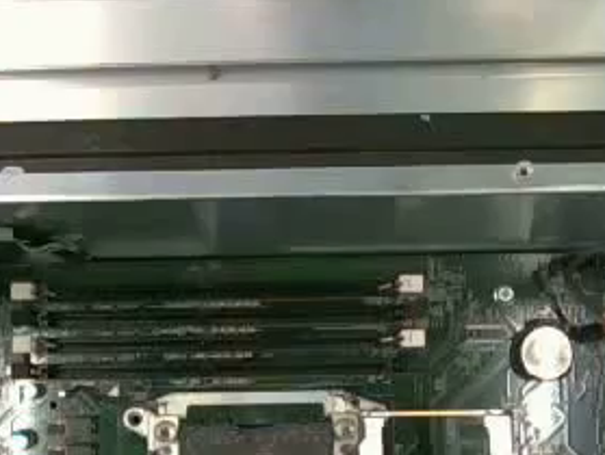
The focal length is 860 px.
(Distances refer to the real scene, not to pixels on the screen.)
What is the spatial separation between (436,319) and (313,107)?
0.107 meters

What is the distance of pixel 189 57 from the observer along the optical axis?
382 millimetres

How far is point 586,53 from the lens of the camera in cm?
39.3

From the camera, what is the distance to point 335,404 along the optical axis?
0.332m

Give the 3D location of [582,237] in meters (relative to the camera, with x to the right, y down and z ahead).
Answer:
(0.101, 0.004, 0.324)

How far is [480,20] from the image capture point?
0.393 m

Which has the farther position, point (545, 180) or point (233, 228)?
point (233, 228)

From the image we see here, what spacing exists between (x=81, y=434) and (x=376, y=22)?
21.6cm

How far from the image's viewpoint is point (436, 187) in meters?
0.199

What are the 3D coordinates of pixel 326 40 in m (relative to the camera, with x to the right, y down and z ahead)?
(0.009, -0.081, 0.388)

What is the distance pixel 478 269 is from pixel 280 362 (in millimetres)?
87

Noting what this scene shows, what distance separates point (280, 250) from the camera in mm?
340

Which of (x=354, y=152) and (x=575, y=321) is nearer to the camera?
(x=354, y=152)

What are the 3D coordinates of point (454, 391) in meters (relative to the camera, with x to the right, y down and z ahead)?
(0.059, 0.064, 0.339)

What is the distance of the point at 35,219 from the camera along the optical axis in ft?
0.929

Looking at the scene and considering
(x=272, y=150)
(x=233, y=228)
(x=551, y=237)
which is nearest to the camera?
(x=272, y=150)

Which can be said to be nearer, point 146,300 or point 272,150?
point 272,150

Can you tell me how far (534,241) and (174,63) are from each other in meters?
0.169

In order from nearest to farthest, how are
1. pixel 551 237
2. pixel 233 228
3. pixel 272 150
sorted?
pixel 272 150 < pixel 233 228 < pixel 551 237

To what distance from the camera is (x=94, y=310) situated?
13.04 inches

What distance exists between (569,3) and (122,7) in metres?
0.195

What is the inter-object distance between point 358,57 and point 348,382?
143 millimetres

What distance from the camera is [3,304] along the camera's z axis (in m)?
0.332
